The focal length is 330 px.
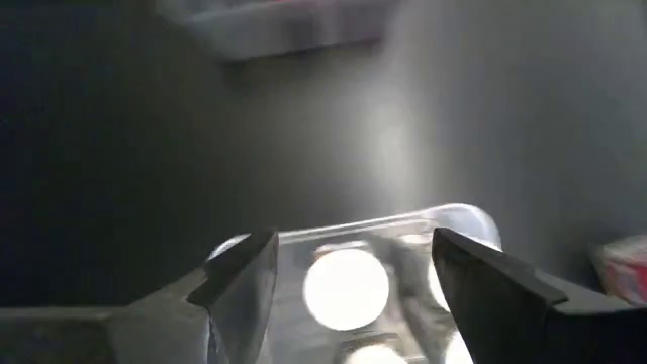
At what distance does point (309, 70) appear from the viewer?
1.058ft

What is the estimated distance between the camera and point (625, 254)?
27.9 cm

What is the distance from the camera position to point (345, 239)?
29.9 cm

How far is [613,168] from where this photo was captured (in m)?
0.298

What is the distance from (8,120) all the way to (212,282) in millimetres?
409

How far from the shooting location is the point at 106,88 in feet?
1.078

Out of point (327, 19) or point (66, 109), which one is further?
point (66, 109)

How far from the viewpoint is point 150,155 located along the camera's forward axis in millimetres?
318

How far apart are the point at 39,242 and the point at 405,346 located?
35.7cm

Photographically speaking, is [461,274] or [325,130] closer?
[461,274]

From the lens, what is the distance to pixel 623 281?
0.891 feet

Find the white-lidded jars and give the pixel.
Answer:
(347, 286)

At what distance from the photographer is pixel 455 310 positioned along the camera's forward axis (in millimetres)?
92

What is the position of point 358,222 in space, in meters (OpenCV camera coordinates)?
(0.027, 0.036, 0.301)

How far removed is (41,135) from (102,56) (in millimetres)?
101

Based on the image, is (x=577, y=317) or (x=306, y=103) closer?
(x=577, y=317)

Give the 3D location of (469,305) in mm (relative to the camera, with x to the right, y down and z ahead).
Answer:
(37, 32, 84)

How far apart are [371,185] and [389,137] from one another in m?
0.050
